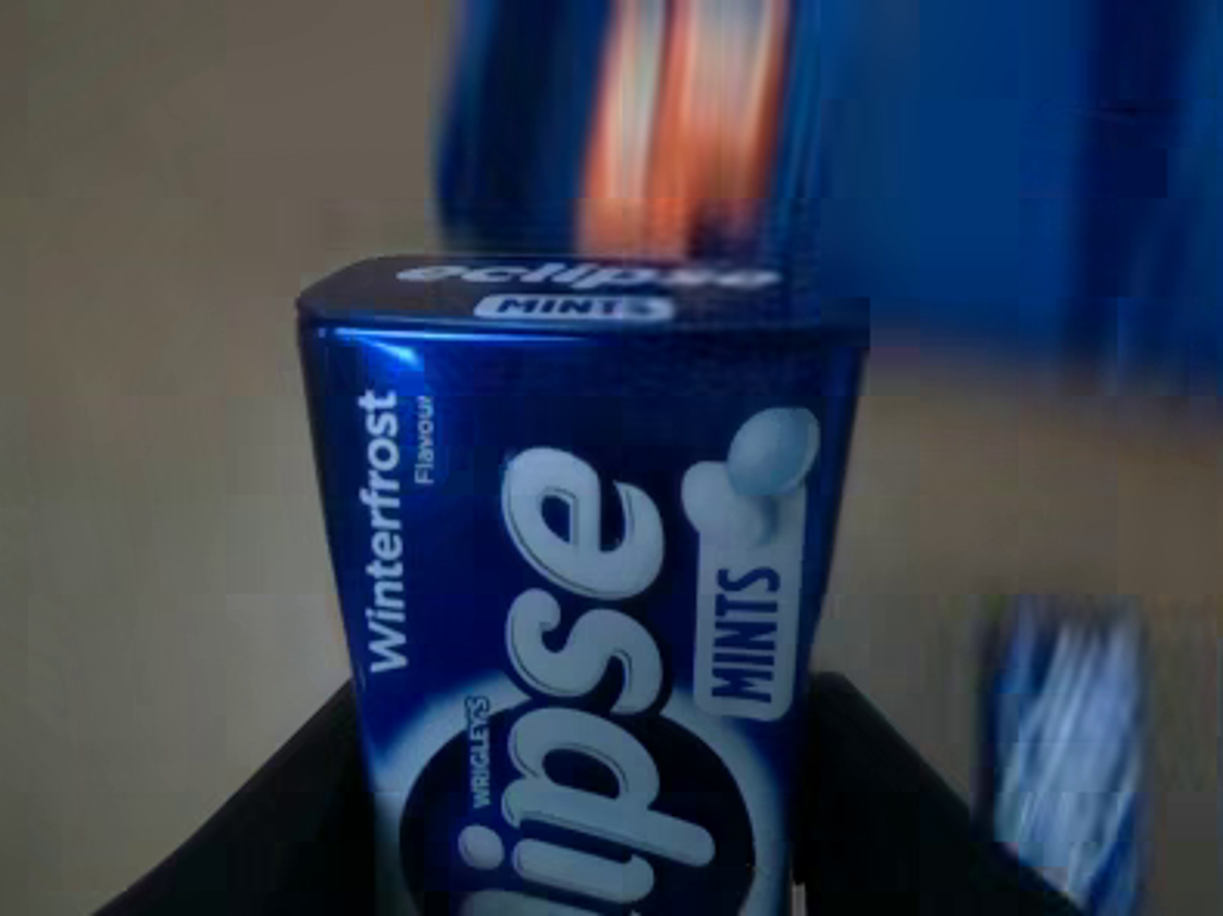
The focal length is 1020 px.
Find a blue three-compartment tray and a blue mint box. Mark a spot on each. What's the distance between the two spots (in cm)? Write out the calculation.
Blue three-compartment tray: pixel (1196, 125), depth ≈ 28.8 cm
Blue mint box: pixel (583, 416), depth ≈ 6.0 cm
Gap across the image ≈ 18.2 cm
Depth gap = 28.8 − 6.0 = 22.8 cm
Total distance = √(gap across the image² + depth gap²) = √(18.2² + 22.8²) = 29.2 cm
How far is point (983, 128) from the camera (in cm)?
29.2
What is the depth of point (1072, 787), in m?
0.269
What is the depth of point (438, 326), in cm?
6.0
